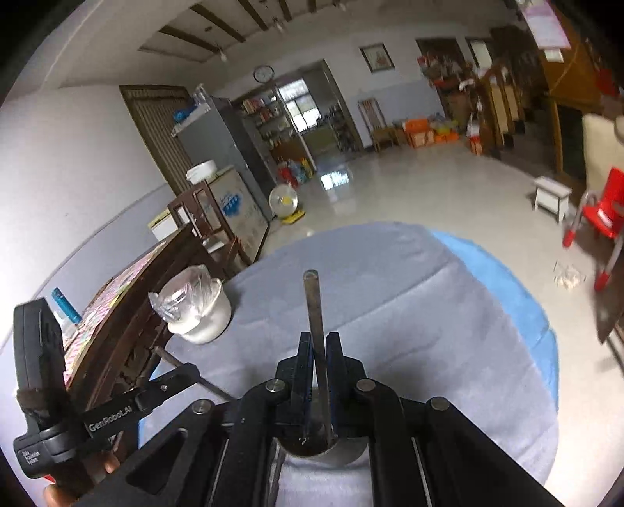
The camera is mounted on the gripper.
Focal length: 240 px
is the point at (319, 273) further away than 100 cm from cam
No.
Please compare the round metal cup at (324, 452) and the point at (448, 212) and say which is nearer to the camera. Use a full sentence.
Depth-wise, of the round metal cup at (324, 452) and the point at (448, 212), the nearer is the round metal cup at (324, 452).
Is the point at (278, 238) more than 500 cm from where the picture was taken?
No.
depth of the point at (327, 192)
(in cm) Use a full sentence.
Seen from the camera, the point at (327, 192) lies at a depth of 300 cm.
